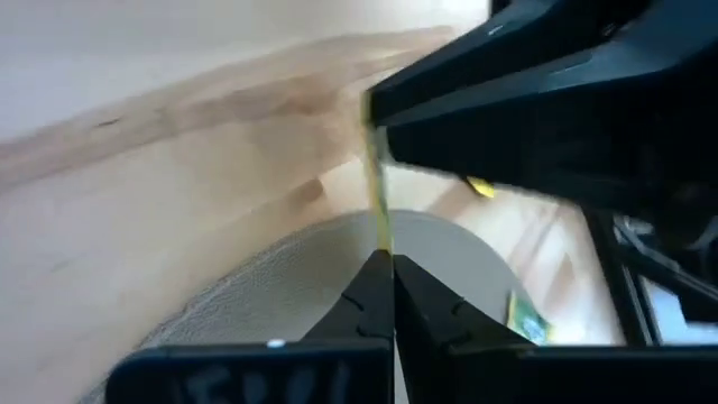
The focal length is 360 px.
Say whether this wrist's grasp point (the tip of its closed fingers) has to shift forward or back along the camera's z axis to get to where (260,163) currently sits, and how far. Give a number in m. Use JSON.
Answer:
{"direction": "forward", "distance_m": 0.032}

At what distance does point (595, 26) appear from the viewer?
0.359ft

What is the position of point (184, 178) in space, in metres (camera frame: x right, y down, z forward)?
(-0.059, -0.009, 0.121)

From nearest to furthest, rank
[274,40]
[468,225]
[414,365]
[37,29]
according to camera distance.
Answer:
1. [414,365]
2. [37,29]
3. [274,40]
4. [468,225]

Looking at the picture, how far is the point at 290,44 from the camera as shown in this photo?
0.161 m

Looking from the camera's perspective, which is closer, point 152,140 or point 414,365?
point 414,365

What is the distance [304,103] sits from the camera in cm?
16.1

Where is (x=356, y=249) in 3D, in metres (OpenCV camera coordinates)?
(-0.003, 0.020, 0.167)

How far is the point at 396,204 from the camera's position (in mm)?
191

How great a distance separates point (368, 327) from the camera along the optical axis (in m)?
0.064

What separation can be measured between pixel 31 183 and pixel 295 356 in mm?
101

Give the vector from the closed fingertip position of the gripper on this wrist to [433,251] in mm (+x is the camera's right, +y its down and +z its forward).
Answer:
(30, 7, 95)

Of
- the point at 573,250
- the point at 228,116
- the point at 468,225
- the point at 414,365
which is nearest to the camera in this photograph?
the point at 414,365

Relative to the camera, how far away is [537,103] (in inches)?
3.21

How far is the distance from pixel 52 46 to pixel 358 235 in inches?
4.89

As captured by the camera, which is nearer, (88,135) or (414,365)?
(414,365)

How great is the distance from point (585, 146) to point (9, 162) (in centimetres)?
14.4

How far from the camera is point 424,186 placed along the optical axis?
0.689 ft

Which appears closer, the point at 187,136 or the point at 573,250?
the point at 187,136

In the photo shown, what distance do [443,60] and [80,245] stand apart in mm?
114

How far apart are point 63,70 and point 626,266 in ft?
1.618

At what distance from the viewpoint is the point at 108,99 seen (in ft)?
0.360

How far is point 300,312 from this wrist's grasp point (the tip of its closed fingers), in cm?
5.2

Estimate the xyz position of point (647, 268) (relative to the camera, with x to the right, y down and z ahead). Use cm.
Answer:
(30.8, 6.8, 38.7)

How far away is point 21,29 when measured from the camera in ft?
0.324

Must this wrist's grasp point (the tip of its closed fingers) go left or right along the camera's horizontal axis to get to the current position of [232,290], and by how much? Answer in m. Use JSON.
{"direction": "left", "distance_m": 0.055}

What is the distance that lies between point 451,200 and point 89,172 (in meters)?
0.182
